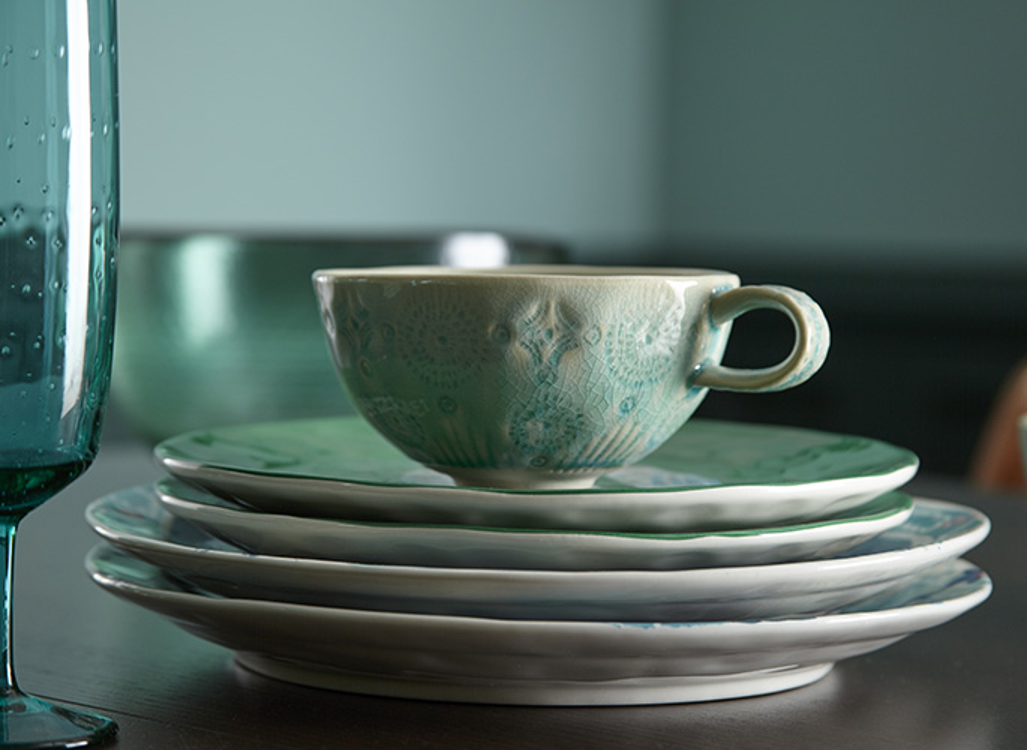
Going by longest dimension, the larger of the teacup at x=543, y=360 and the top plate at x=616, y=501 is the top plate.
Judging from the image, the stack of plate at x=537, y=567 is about 22.2 cm long.
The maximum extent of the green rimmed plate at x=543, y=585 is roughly 21.6 cm.
